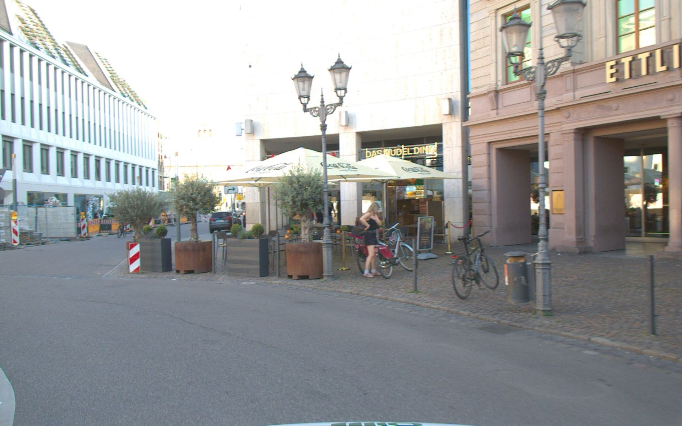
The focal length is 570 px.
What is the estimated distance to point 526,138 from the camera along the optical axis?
58.2ft

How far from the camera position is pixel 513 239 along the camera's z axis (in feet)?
63.2

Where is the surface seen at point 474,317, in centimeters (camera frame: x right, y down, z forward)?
(190, 153, 854)

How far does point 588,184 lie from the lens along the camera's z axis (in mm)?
16133

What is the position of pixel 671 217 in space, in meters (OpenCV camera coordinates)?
(7.72, 0.18, 13.63)

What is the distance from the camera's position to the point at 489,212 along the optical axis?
748 inches

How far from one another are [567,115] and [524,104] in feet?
5.88

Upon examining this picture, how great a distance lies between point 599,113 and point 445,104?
19.8 ft

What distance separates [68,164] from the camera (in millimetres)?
47999

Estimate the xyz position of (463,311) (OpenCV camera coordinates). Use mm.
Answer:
(1823, 1516, 8965)

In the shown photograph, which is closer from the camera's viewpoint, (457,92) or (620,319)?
(620,319)

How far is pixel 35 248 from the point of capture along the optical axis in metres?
26.5

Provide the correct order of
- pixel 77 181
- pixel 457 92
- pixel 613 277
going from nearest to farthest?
1. pixel 613 277
2. pixel 457 92
3. pixel 77 181

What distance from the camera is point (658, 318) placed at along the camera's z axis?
6.97 metres

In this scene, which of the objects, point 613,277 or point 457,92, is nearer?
point 613,277

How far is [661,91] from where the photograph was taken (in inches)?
543

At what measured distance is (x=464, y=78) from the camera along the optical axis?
67.3 ft

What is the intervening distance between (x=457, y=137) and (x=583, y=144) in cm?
510

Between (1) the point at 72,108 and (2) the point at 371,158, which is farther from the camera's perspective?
(1) the point at 72,108

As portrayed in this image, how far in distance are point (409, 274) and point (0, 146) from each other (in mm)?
35431

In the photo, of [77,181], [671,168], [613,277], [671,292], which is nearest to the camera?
[671,292]

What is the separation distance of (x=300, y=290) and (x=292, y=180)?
277 cm

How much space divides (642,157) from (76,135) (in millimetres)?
45303
